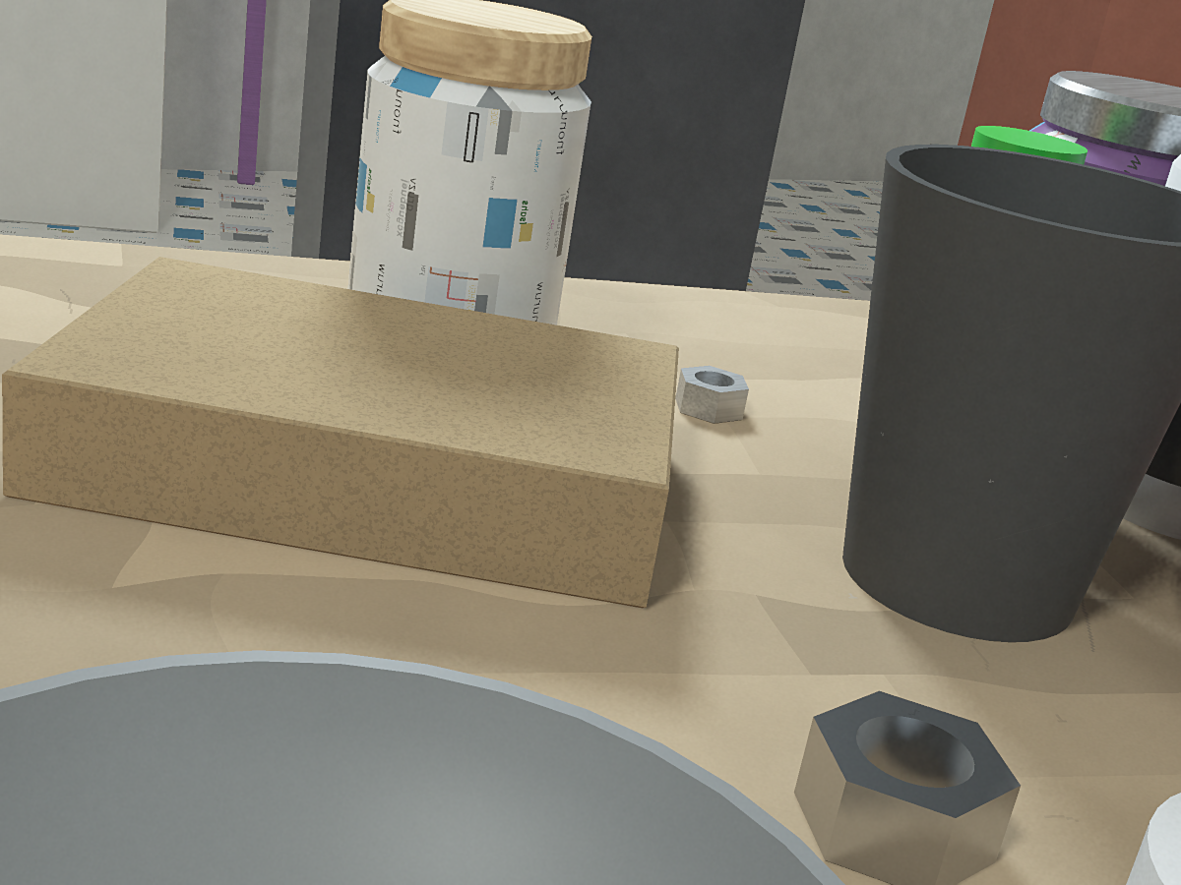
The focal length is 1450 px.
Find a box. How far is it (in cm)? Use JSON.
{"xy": [353, 428], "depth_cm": 31.1}
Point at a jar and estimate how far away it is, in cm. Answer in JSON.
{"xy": [470, 157], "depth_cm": 38.8}
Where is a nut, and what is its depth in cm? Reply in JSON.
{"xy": [712, 394], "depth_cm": 42.6}
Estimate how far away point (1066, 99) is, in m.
0.434
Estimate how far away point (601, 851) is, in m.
0.211
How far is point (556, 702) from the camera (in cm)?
22.1
